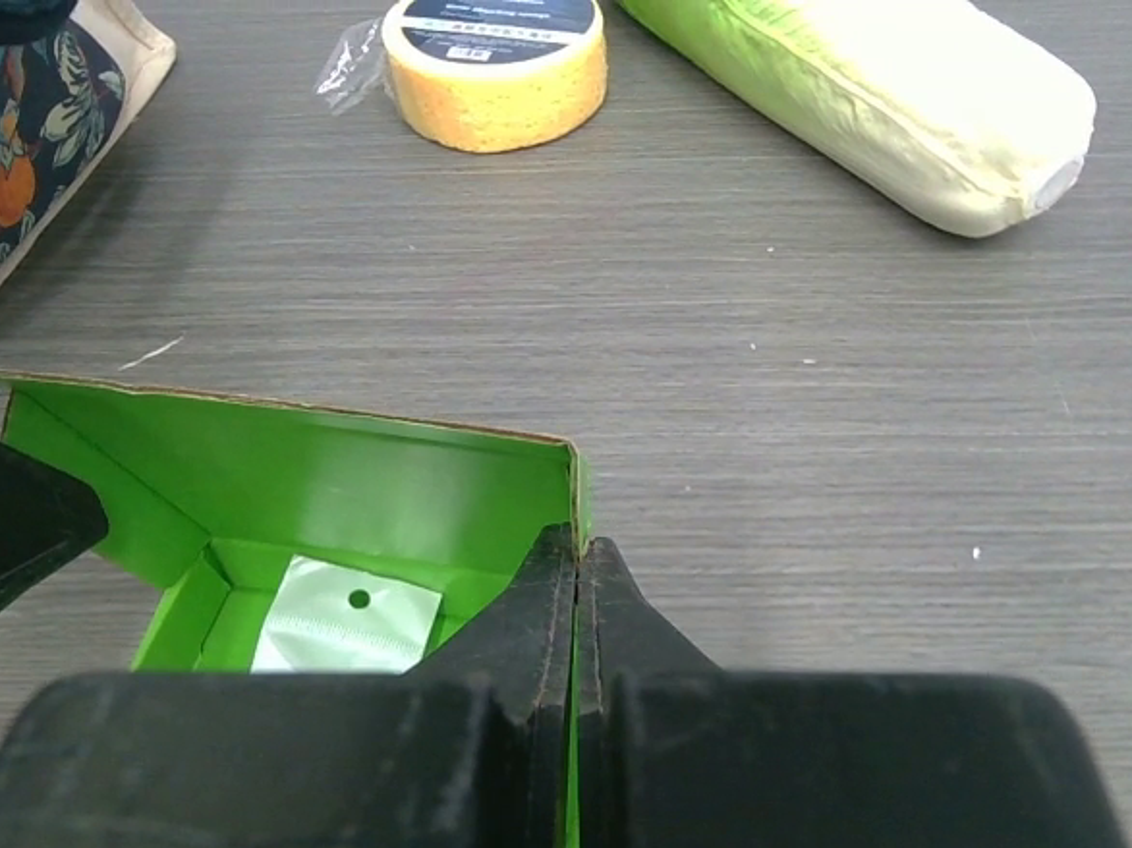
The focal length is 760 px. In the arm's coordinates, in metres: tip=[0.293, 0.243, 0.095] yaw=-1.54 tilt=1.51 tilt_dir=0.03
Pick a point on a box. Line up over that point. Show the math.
Box: at (221, 487)
Going straight down, the gripper lands at: (576, 554)
Offset right in the image ≈ -0.087 m
Offset up in the image ≈ 0.030 m
Image right, in the arm's axes = (cos(yaw), sin(yaw)) = (cos(-1.54), sin(-1.54)) = (0.031, -1.000)
Image up, in the arm's axes = (-sin(yaw), cos(yaw)) = (1.000, 0.031)
Move = offset right · image right + offset up · image up = -0.087 · (0.031, -1.000) + 0.030 · (1.000, 0.031) = (0.027, 0.088) m
Goal = tip + move = (0.293, 0.243) + (0.027, 0.088) = (0.320, 0.331) m
Length of the move = √(0.027² + 0.088²) = 0.092 m
Lined up already (within 0.02 m)? 0.092 ≥ 0.02, so no
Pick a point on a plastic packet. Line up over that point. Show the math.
Plastic packet: at (337, 619)
Going straight down, the gripper lands at: (576, 554)
Offset right in the image ≈ -0.074 m
Offset up in the image ≈ 0.017 m, after correcting for the viewing angle (in raw pixels, the point is below the landing spot)
Image right, in the arm's axes = (cos(yaw), sin(yaw)) = (cos(-1.54), sin(-1.54)) = (0.031, -1.000)
Image up, in the arm's axes = (-sin(yaw), cos(yaw)) = (1.000, 0.031)
Move = offset right · image right + offset up · image up = -0.074 · (0.031, -1.000) + 0.017 · (1.000, 0.031) = (0.015, 0.075) m
Goal = tip + move = (0.293, 0.243) + (0.015, 0.075) = (0.308, 0.318) m
Length of the move = √(0.015² + 0.075²) = 0.076 m
Lined up already (within 0.02 m)? 0.076 ≥ 0.02, so no
